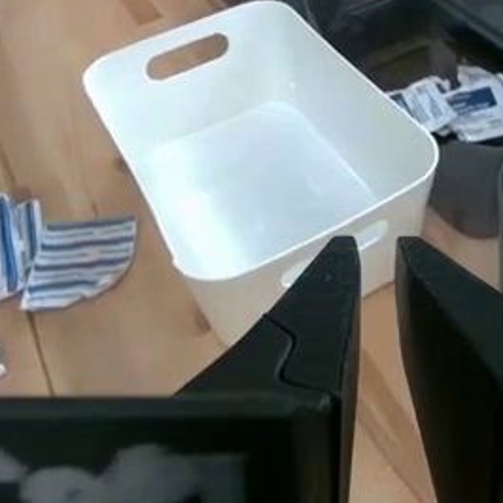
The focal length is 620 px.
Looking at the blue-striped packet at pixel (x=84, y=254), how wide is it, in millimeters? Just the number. 58
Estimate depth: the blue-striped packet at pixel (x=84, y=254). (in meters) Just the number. 0.368
